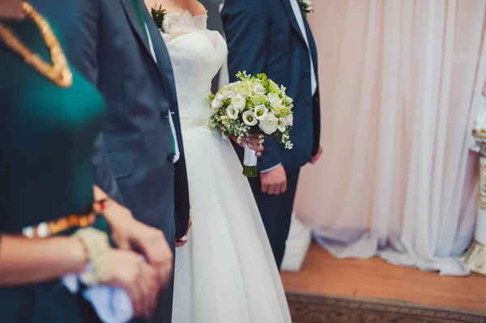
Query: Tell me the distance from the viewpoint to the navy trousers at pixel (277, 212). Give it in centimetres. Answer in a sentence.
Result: The navy trousers at pixel (277, 212) have a depth from the camera of 275 centimetres.
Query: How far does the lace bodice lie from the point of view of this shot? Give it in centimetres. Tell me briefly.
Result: The lace bodice sits 221 centimetres from the camera.
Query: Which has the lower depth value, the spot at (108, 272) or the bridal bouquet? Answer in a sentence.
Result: Of the spot at (108, 272) and the bridal bouquet, the shallower in depth is the spot at (108, 272).
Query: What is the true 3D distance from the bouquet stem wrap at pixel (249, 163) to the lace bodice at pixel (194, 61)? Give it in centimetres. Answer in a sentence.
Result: The bouquet stem wrap at pixel (249, 163) and the lace bodice at pixel (194, 61) are 38 centimetres apart.
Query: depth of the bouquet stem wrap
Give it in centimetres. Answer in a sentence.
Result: The bouquet stem wrap lies at roughly 236 centimetres from the camera.
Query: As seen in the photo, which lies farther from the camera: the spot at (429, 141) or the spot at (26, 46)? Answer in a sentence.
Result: Looking at the spot at (429, 141) and the spot at (26, 46), the one further back is the spot at (429, 141).
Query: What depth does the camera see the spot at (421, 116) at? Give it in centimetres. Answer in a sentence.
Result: The distance from the camera to the spot at (421, 116) is 336 centimetres.
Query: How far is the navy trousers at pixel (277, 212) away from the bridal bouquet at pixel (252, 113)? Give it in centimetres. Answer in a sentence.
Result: Measured point to point, the navy trousers at pixel (277, 212) and the bridal bouquet at pixel (252, 113) are 63 centimetres apart.
